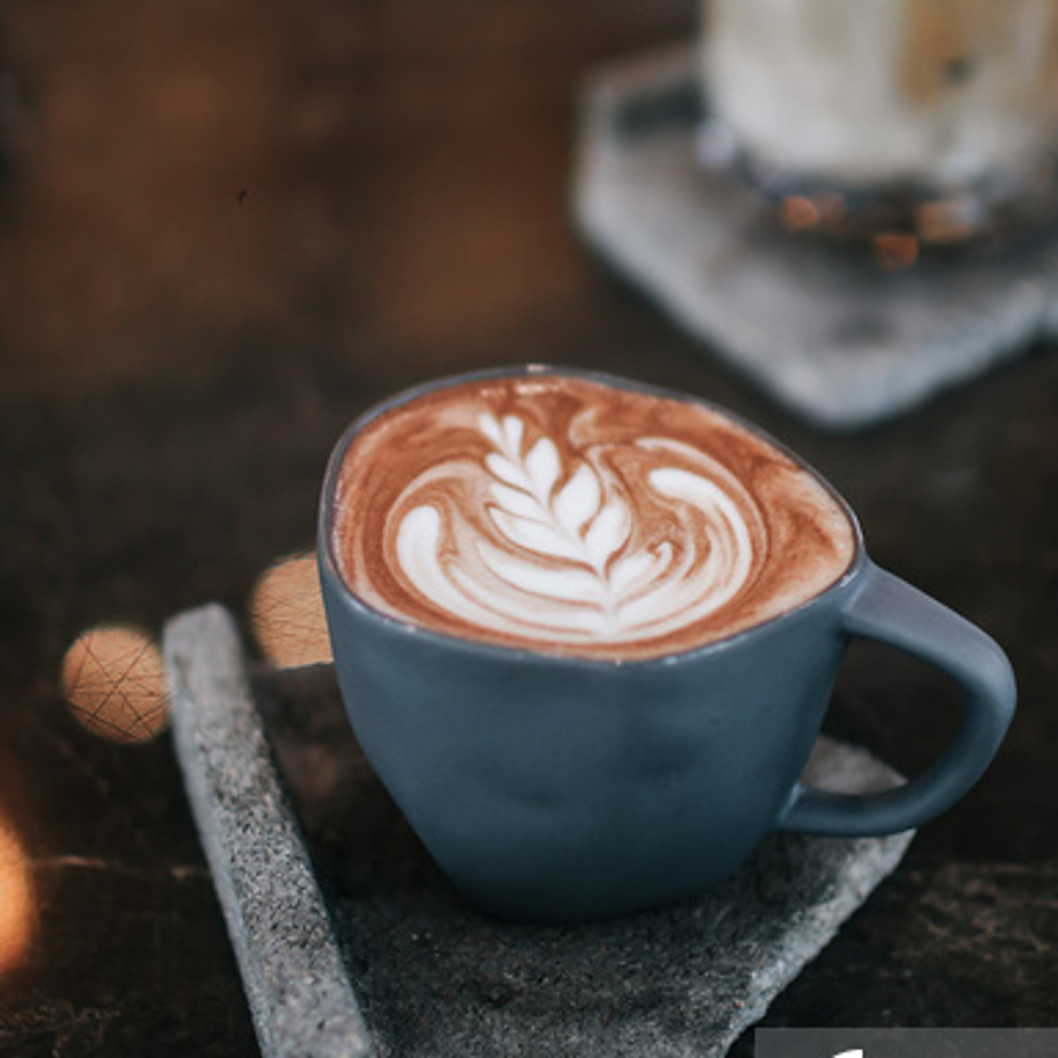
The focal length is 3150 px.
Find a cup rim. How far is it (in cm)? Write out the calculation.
Position in the image: (555, 648)
Edges: (323, 500), (863, 560)
Size in pixels = √((863 − 323)² + (560 − 500)²) = 543 px
True size ≈ 9.1 cm
Distance from the camera = focal length × true size ÷ size in pixels = 3150 × 9.1 ÷ 543 = 52.8 cm
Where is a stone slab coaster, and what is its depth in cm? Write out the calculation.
Position in the image: (458, 976)
Edges: (205, 844), (728, 1048)
Size in pixels = √((728 − 205)² + (1048 − 844)²) = 561 px
True size ≈ 10.0 cm
Distance from the camera = focal length × true size ÷ size in pixels = 3150 × 10.0 ÷ 561 = 56.1 cm
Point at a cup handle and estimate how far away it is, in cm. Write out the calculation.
Position in the image: (976, 728)
Edges: (877, 833), (949, 610)
Size in pixels = √((949 − 877)² + (833 − 610)²) = 234 px
True size ≈ 4.1 cm
Distance from the camera = focal length × true size ÷ size in pixels = 3150 × 4.1 ÷ 234 = 55.2 cm
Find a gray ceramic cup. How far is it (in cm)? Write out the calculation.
Position in the image: (637, 739)
Edges: (362, 745), (1007, 723)
Size in pixels = √((1007 − 362)² + (745 − 723)²) = 645 px
True size ≈ 11.1 cm
Distance from the camera = focal length × true size ÷ size in pixels = 3150 × 11.1 ÷ 645 = 54.2 cm
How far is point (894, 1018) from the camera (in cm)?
57.3
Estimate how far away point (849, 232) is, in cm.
80.5
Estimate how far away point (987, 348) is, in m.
0.78
